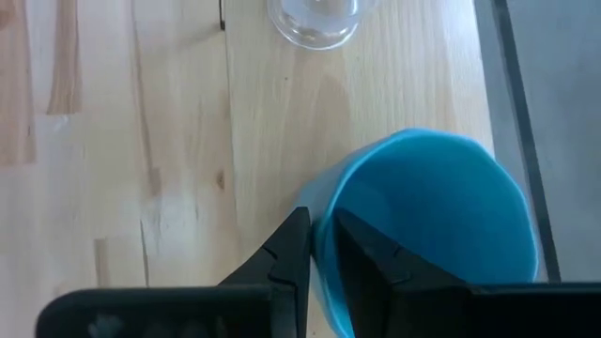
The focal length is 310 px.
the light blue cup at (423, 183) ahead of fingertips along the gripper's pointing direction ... 4.2 cm
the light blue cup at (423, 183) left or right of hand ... right
